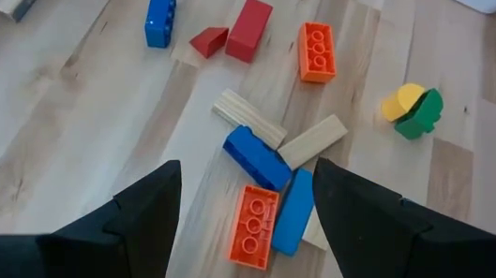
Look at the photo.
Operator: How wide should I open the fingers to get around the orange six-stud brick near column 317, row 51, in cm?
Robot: 3.8 centimeters
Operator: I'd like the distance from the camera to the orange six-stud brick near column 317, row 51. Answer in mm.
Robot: 338 millimeters
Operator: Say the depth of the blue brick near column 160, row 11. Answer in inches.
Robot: 12.2 inches
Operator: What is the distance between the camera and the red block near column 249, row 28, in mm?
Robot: 318 millimeters
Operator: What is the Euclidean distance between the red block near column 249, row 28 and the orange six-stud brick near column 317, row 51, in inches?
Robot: 3.2 inches
